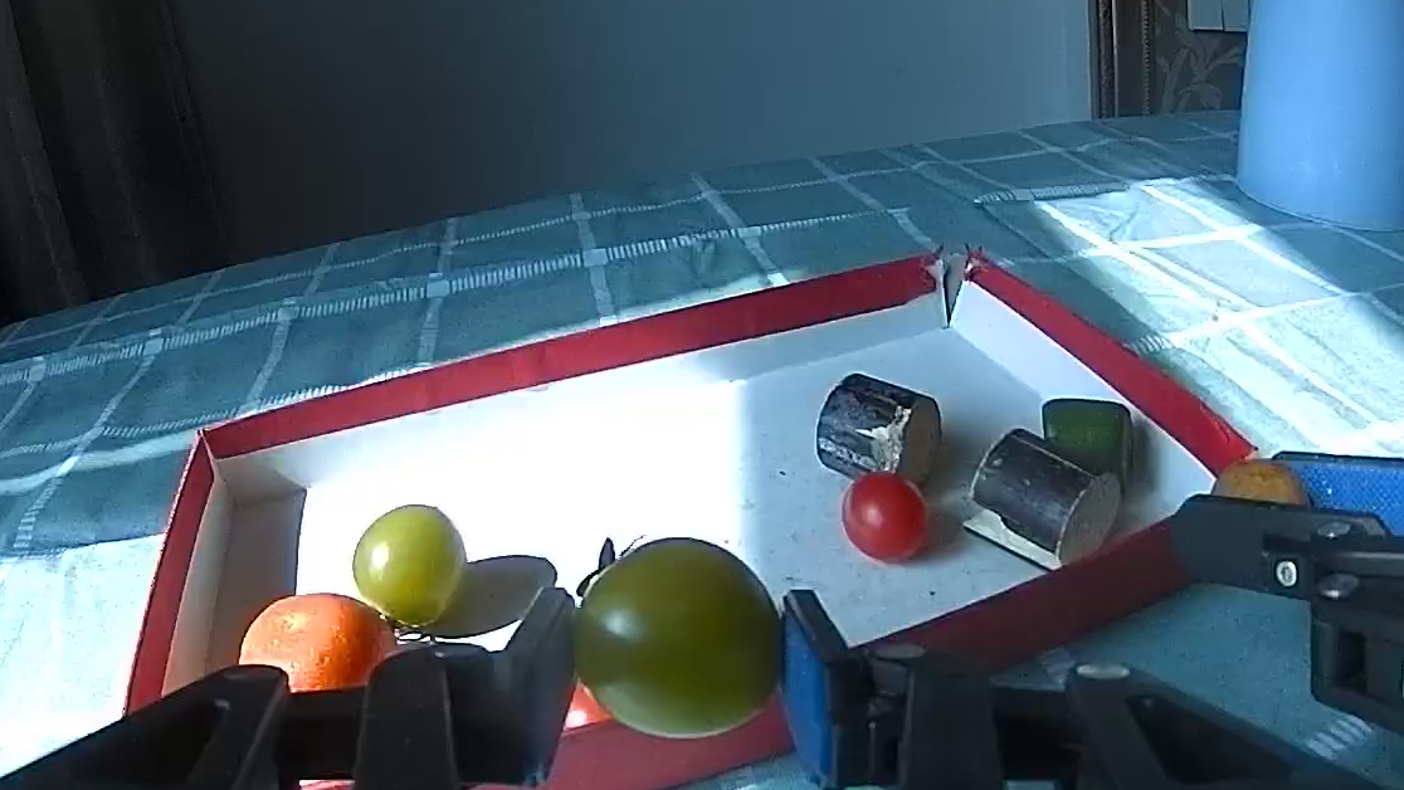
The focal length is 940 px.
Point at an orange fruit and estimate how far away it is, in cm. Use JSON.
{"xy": [326, 642], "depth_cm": 21.6}
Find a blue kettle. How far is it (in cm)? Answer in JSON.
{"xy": [1339, 52], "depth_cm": 44.9}
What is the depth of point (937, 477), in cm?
30.9
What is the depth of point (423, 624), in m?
0.259
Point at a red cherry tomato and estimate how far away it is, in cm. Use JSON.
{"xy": [885, 517], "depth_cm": 26.6}
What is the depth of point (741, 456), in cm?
33.4
